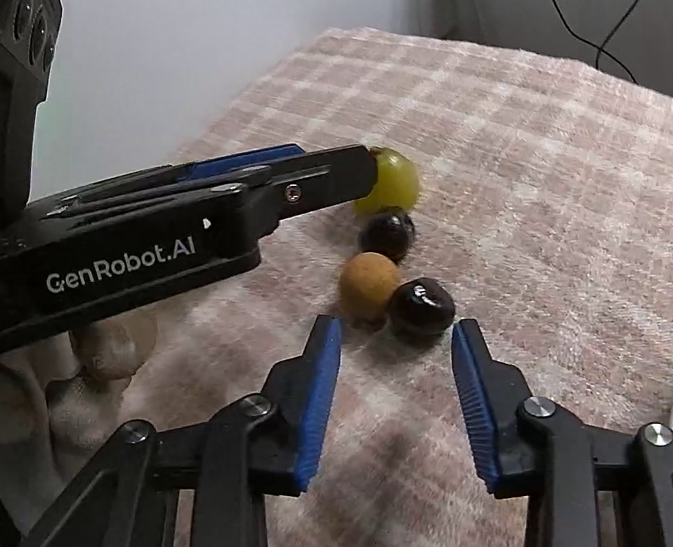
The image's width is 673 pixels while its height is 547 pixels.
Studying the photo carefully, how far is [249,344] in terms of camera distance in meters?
0.180

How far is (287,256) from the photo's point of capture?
0.202 meters

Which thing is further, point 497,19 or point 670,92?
point 497,19

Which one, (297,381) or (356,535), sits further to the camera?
(356,535)

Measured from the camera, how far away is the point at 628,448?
6.4 centimetres

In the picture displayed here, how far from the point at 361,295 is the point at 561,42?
49.6 cm

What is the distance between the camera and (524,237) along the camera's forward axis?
6.52 inches

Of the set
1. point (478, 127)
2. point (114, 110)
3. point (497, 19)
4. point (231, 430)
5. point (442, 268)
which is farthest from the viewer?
point (497, 19)

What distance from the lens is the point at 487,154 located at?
19.9cm

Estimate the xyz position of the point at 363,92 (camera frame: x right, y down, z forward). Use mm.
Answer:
(17, -125, 264)

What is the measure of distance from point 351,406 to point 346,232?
0.283 feet

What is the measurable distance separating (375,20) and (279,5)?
150mm

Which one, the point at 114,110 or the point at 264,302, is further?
the point at 114,110

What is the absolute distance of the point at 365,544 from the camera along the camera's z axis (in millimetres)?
118

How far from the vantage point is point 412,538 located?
0.115 meters

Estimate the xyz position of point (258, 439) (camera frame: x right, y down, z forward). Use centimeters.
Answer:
(-1.6, 3.4, 7.7)

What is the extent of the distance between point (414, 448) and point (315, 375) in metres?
0.062

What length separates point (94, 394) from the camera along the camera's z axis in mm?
118

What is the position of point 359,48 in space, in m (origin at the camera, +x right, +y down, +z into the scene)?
(0.016, -0.187, 0.304)

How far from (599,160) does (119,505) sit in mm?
232

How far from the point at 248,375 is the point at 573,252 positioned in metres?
0.149

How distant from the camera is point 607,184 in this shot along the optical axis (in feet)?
0.539

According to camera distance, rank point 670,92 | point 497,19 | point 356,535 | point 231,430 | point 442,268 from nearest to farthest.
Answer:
point 231,430 < point 356,535 < point 442,268 < point 670,92 < point 497,19
